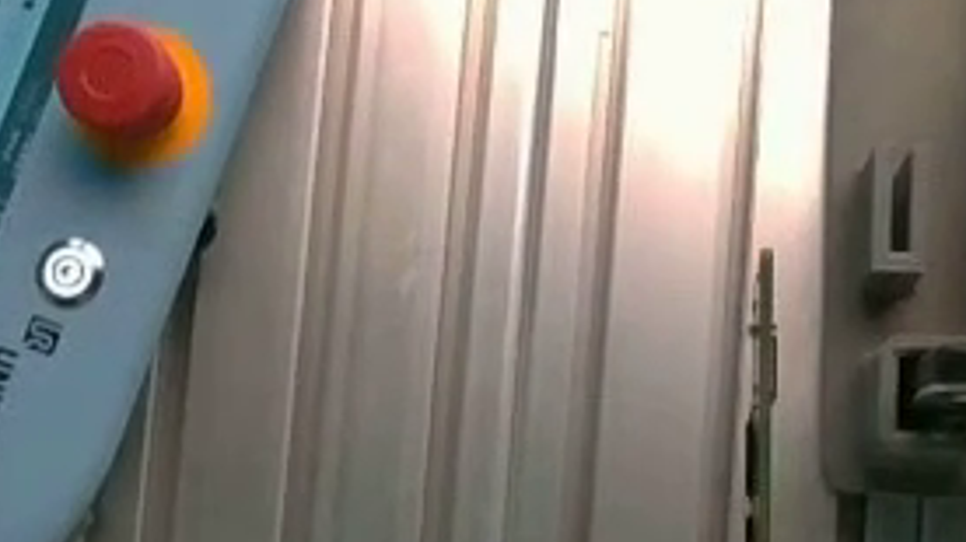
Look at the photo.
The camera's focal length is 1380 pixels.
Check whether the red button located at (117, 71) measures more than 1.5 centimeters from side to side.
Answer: Yes
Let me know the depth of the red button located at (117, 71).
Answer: It's roughly 34 centimeters from the lens.
